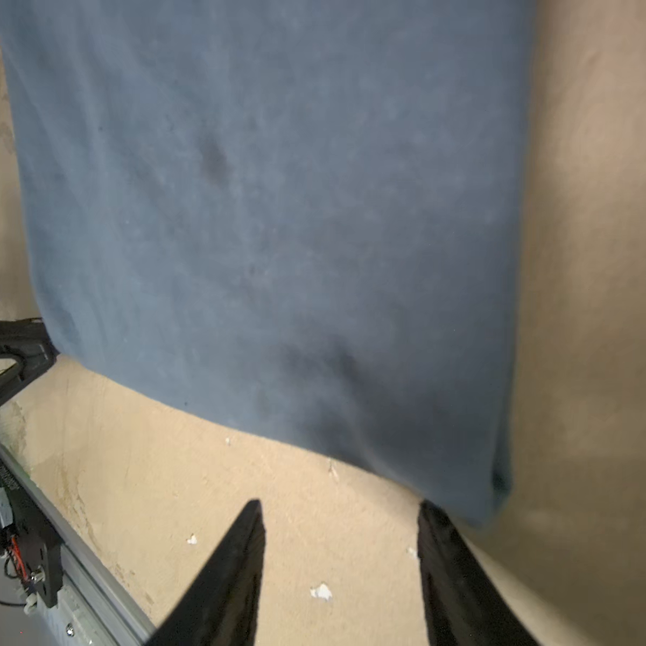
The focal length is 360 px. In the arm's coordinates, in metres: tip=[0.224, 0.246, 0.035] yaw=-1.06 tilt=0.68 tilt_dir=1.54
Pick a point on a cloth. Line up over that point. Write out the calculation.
Cloth: pixel (269, 158)
Going straight down, the gripper lands at: (374, 487)
Offset right in the picture ≈ -0.018 m
Offset up in the picture ≈ 0.088 m
Picture right, in the arm's axes = (cos(yaw), sin(yaw)) = (cos(-1.06), sin(-1.06)) = (0.489, -0.872)
Picture up, in the arm's axes = (-sin(yaw), cos(yaw)) = (0.872, 0.489)
Move = offset right × picture right + offset up × picture up = -0.018 × (0.489, -0.872) + 0.088 × (0.872, 0.489) = (0.068, 0.059) m
Target = tip + move = (0.224, 0.246) + (0.068, 0.059) = (0.292, 0.305) m
Length of the move = √(0.068² + 0.059²) = 0.090 m
Lined up to begin with (within 0.02 m)? 0.090 ≥ 0.02, so no
